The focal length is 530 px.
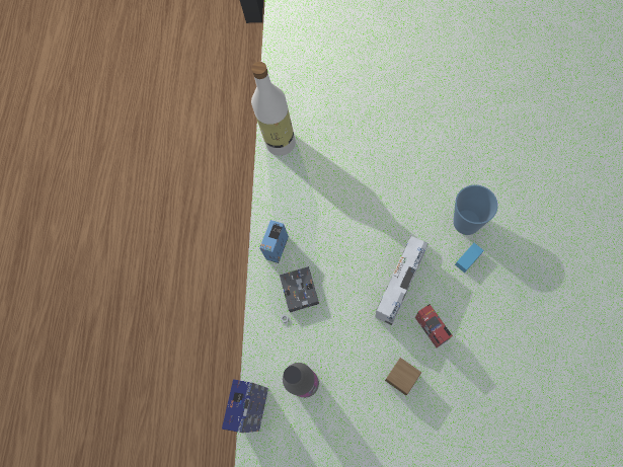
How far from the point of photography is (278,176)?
131.5 centimetres

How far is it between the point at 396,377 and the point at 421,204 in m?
0.417

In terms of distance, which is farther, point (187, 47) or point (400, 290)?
point (187, 47)

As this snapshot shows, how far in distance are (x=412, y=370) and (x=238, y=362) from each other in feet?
3.212

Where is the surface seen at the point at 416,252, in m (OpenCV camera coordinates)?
(0.229, 0.042, 1.134)

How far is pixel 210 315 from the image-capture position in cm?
198.8

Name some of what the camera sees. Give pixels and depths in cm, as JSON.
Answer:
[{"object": "cup", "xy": [474, 209], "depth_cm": 122.3}, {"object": "box", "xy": [245, 407], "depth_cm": 97.5}, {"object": "block", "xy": [469, 257], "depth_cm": 117.7}]

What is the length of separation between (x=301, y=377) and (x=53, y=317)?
144.7cm

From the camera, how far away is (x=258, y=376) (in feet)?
3.801

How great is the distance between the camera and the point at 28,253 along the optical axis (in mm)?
2137

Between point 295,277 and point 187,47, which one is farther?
point 187,47

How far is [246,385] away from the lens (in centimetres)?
98.8

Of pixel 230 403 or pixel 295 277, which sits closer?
pixel 230 403

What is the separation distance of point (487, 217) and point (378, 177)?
0.921 feet

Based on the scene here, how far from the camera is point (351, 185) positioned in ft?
4.232

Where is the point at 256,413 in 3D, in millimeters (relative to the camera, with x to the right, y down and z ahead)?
(-108, 359, 1064)

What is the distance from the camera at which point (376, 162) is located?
1305mm

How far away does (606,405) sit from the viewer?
3.517ft
